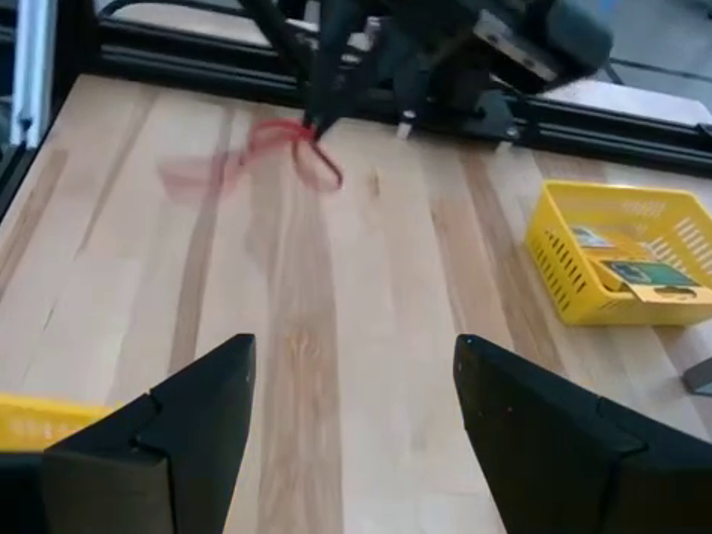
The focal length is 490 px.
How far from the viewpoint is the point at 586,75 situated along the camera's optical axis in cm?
22.1

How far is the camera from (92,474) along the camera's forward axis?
0.041 metres

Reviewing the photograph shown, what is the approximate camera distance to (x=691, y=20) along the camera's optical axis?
12.616ft

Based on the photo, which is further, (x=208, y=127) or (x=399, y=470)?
(x=208, y=127)

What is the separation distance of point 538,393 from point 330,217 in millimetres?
325

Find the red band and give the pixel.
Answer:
(295, 130)

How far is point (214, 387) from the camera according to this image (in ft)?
0.246

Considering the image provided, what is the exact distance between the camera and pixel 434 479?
286 mm

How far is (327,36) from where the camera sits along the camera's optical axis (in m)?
0.203

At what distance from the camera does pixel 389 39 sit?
205 mm

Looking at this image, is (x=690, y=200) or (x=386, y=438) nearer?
(x=386, y=438)

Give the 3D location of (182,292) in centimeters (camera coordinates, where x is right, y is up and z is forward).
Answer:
(-11.5, -1.7, 31.4)

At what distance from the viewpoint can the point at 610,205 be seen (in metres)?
0.429

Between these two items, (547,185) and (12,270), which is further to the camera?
(547,185)

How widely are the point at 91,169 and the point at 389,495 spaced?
1.023ft

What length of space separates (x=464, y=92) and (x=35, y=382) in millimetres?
428

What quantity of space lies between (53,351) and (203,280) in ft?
0.330

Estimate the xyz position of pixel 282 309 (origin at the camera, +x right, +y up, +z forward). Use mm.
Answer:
(-50, -29, 328)
